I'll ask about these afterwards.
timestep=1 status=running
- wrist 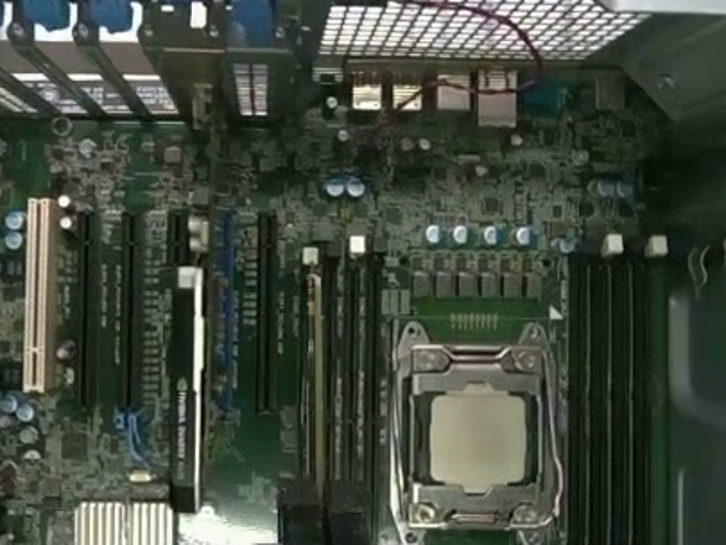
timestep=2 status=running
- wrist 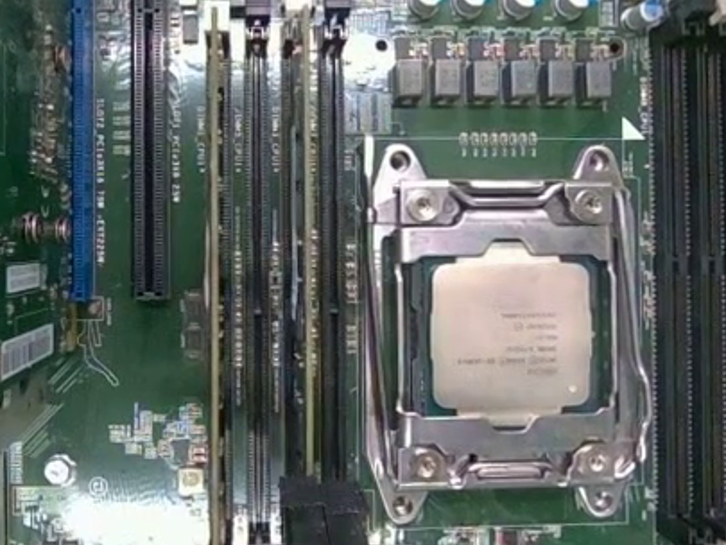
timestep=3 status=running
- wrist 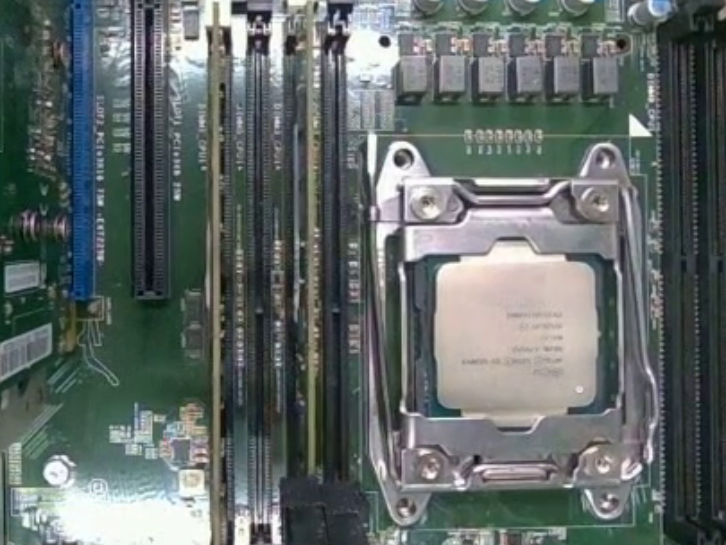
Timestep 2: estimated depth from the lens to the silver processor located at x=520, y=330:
18.9 cm
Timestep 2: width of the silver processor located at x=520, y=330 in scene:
4.5 cm
